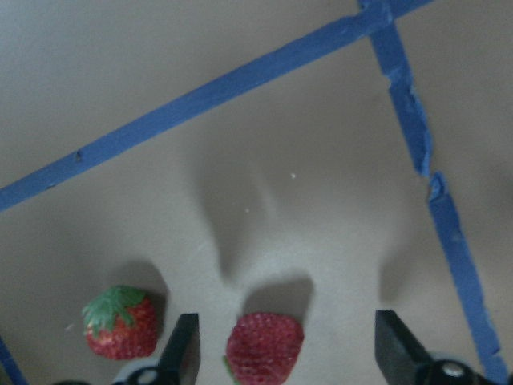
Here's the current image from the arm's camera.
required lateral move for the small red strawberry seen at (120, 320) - Left.
